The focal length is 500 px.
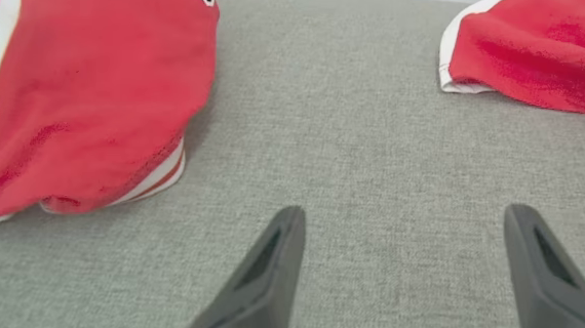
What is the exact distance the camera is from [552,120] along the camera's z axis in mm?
228

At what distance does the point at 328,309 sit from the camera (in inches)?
6.37

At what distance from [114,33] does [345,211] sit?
12.3 centimetres

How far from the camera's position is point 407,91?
0.835 ft

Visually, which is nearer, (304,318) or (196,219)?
(304,318)

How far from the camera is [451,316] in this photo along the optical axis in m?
0.155

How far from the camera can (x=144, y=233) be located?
0.193 metres

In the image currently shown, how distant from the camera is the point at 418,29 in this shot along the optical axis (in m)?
0.325

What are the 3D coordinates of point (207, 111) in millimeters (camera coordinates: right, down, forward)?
(-38, -24, 249)

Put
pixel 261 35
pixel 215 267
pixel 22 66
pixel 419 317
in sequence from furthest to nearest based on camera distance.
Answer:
1. pixel 261 35
2. pixel 22 66
3. pixel 215 267
4. pixel 419 317

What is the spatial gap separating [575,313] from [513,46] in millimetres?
205

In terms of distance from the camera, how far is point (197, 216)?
7.74 inches

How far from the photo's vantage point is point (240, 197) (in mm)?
202

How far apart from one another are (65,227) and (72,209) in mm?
21

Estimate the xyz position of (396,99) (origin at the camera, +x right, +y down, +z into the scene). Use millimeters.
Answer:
(52, -32, 249)

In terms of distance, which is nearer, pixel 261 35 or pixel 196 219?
pixel 196 219

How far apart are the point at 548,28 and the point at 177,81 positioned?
20.5cm

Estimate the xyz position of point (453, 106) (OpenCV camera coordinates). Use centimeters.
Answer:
(8.0, -3.0, 24.1)

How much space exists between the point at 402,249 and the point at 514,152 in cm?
7.9

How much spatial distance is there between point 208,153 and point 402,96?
0.099 metres

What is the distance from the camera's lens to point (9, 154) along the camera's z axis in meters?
0.188

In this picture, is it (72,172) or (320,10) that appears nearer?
(72,172)

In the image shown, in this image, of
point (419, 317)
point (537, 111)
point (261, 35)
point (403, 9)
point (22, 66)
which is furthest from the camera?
point (403, 9)
